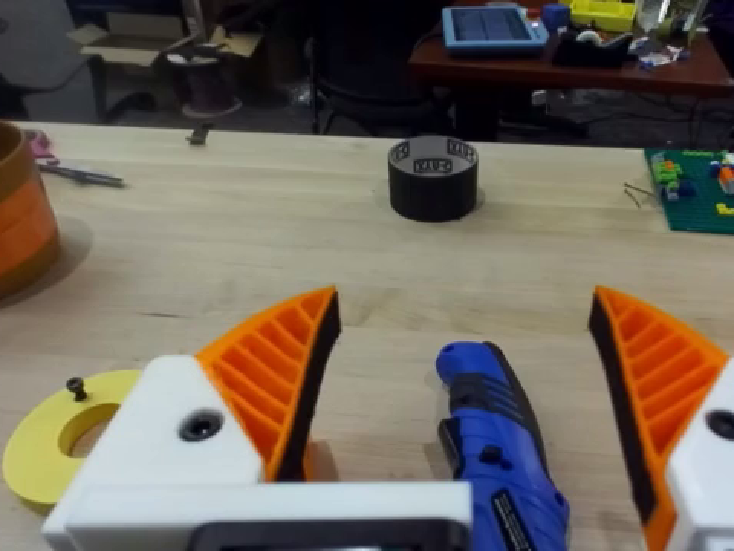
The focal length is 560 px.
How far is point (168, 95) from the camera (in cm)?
317.3
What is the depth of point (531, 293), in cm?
44.6
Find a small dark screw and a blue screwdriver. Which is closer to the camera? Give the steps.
Small dark screw: at (77, 389), depth ≈ 32.8 cm
Blue screwdriver: at (487, 444), depth ≈ 29.1 cm
Comparison: 29.1 < 32.8
Closer: blue screwdriver
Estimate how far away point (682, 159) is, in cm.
61.9
